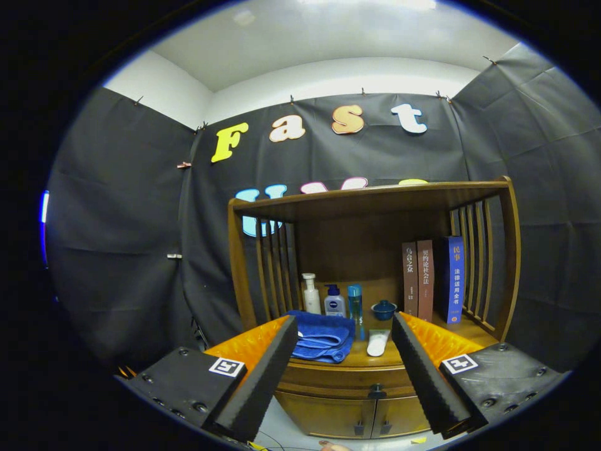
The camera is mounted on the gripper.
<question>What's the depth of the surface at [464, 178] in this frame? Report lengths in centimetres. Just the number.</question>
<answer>74.8</answer>
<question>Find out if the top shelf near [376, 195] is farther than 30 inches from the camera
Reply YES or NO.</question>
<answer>NO.</answer>
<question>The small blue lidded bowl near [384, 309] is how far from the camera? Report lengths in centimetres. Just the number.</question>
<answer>50.4</answer>
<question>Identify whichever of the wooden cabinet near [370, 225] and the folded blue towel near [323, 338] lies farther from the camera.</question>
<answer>wooden cabinet</answer>
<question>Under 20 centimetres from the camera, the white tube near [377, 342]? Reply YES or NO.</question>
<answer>NO.</answer>
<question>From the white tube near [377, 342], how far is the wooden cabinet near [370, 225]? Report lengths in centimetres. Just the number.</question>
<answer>42.1</answer>
